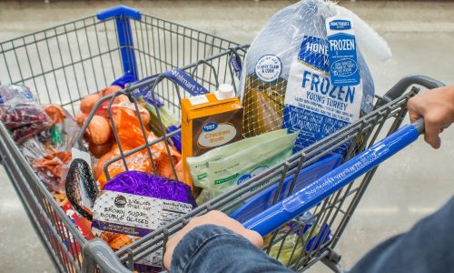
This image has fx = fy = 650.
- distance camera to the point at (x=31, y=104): 1.539 m.
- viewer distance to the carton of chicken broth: 1.107 m.
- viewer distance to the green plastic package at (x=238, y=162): 1.096 m.
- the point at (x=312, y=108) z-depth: 1.137 m.
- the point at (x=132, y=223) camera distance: 1.016 m.
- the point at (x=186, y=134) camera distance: 1.114 m.
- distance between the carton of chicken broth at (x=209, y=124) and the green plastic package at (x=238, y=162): 0.081 m.
